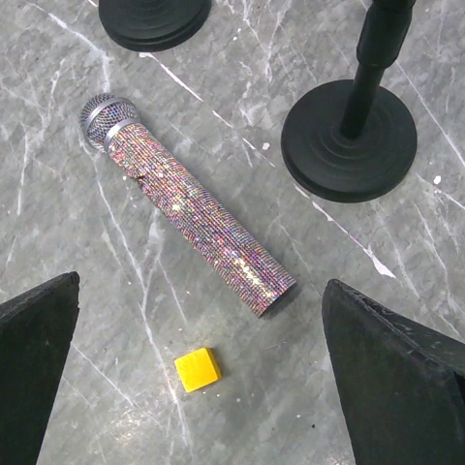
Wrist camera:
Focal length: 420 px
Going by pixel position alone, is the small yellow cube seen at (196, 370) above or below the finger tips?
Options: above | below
below
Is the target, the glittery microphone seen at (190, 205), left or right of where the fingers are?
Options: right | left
left
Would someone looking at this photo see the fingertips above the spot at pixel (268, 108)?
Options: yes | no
no
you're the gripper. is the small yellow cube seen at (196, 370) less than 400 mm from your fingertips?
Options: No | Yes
Yes
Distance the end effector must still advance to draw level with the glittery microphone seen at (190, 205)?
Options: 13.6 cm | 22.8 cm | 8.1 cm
13.6 cm
